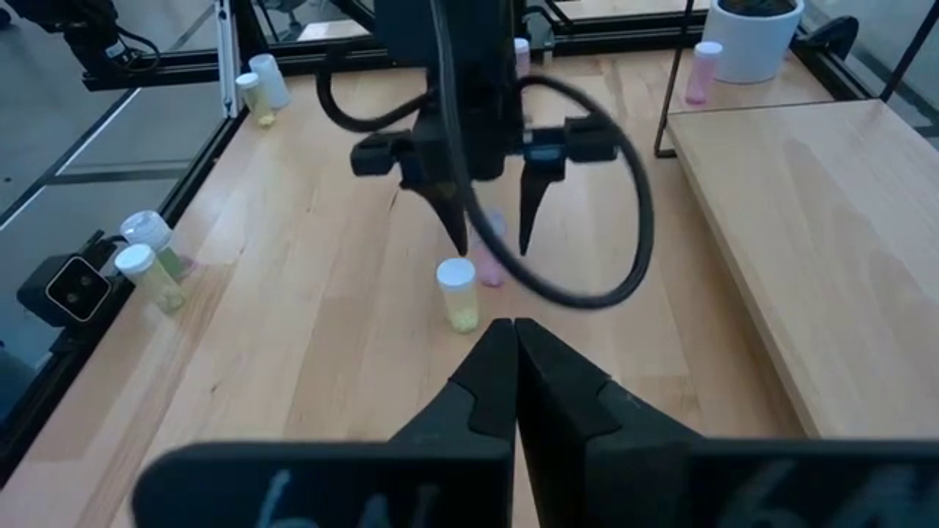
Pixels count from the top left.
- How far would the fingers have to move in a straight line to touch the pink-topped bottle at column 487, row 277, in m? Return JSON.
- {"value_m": 0.292}
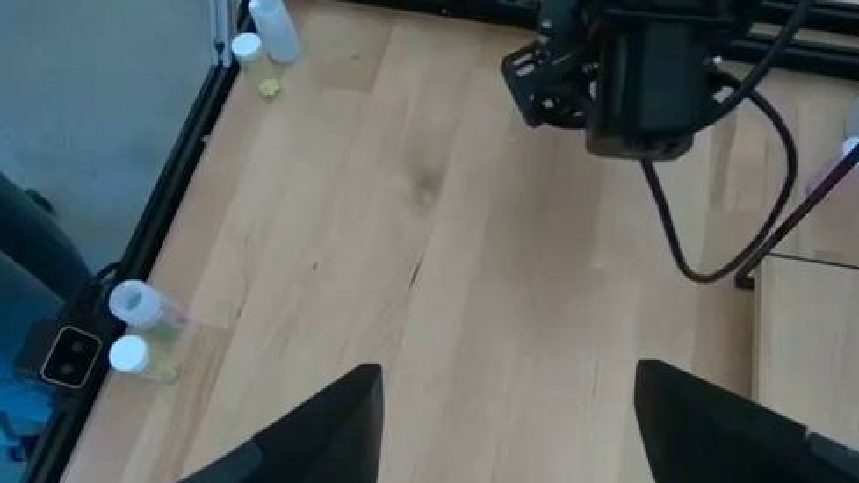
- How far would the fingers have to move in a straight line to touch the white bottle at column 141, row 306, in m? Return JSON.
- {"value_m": 0.416}
